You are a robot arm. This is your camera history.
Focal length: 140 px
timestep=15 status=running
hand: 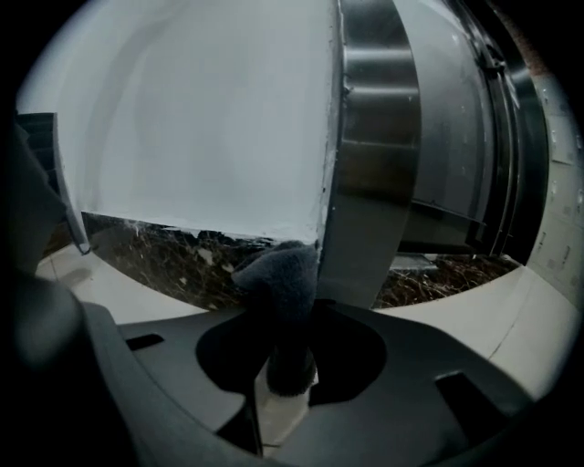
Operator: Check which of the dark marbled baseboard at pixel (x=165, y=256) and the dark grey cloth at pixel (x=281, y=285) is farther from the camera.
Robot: dark marbled baseboard
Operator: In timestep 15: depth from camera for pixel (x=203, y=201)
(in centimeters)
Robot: 13.0
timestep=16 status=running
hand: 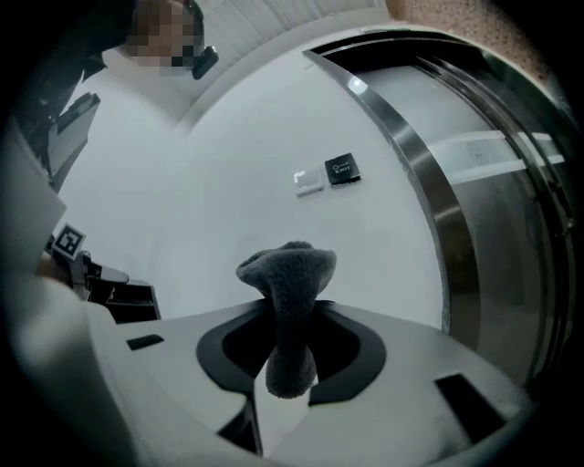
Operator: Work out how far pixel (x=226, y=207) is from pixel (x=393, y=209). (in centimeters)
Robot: 58.8
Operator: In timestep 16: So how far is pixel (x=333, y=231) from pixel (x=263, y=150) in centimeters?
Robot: 47.3
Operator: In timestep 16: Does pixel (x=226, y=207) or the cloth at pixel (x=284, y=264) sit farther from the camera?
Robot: pixel (x=226, y=207)
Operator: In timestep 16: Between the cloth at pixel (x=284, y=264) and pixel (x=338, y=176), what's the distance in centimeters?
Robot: 32.8
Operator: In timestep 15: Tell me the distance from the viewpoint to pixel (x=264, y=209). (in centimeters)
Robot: 12.9
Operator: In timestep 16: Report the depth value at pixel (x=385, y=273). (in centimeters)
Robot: 23.8
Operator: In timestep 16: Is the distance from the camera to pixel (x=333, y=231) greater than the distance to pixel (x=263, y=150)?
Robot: no
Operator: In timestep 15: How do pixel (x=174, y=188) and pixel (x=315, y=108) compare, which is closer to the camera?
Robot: pixel (x=315, y=108)
